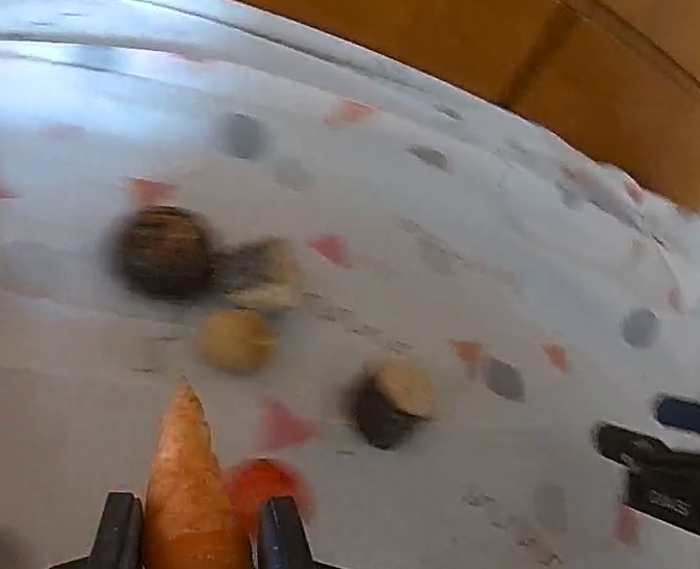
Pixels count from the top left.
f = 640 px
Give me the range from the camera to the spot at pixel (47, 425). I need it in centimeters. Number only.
19.9

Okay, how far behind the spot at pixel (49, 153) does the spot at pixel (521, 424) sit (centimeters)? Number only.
5.3

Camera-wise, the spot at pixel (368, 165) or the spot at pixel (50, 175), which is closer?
spot at pixel (50, 175)

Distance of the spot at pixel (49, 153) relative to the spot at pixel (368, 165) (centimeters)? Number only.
20.6

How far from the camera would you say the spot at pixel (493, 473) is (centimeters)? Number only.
30.6

